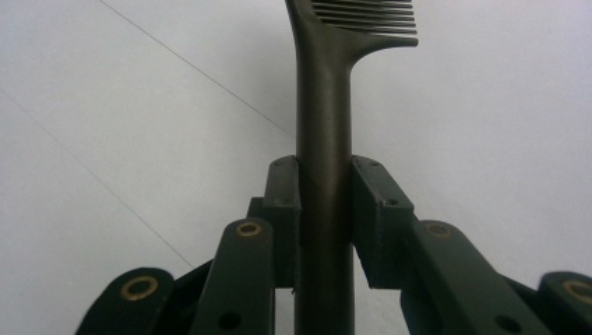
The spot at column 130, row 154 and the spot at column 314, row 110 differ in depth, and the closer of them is the spot at column 314, row 110.
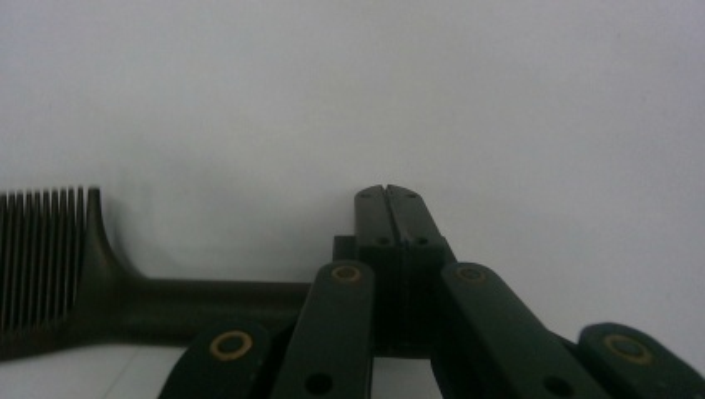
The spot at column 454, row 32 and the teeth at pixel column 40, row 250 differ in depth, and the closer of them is the teeth at pixel column 40, row 250.
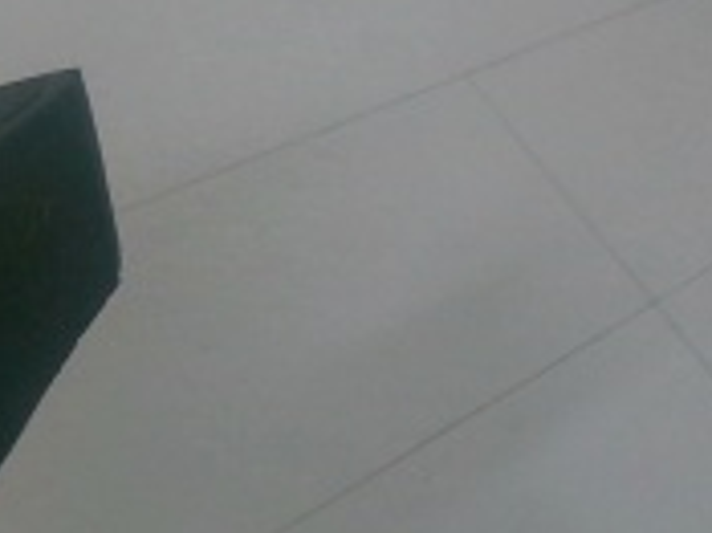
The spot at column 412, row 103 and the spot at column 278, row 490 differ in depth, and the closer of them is the spot at column 278, row 490.
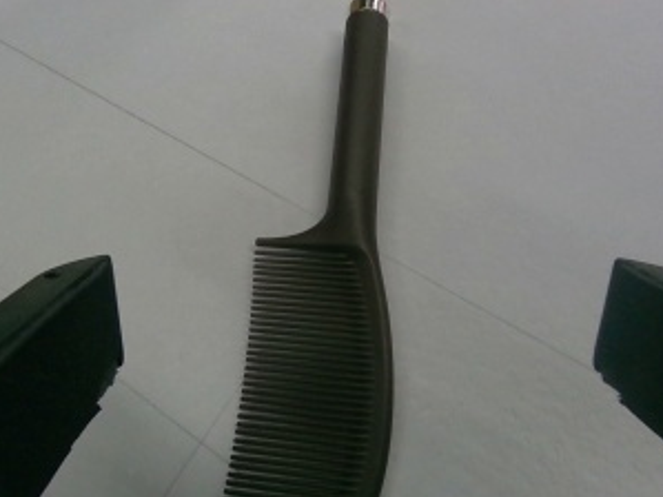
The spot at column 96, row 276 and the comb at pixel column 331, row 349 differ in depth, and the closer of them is the spot at column 96, row 276.
